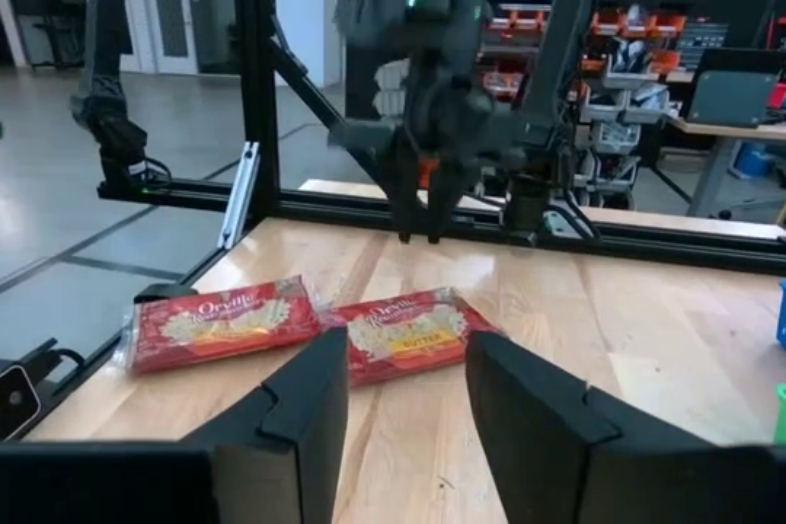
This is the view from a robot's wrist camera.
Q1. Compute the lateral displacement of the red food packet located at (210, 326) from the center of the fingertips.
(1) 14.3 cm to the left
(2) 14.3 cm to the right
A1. 1

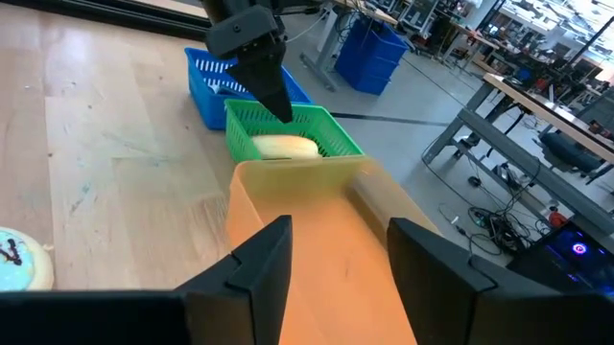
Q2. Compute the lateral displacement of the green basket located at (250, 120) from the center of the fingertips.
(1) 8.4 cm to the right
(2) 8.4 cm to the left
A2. 2

